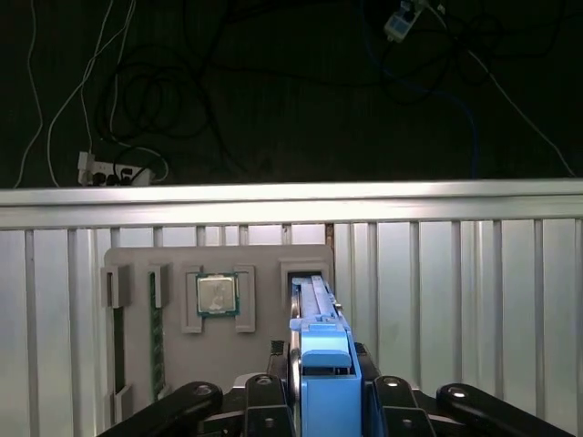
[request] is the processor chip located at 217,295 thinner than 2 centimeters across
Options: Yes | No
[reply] No
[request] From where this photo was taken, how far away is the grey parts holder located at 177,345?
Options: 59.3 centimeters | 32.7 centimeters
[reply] 32.7 centimeters
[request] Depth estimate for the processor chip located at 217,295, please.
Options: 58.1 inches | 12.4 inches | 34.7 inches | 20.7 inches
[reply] 12.4 inches
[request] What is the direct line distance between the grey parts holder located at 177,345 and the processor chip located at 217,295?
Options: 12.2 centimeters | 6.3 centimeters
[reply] 6.3 centimeters
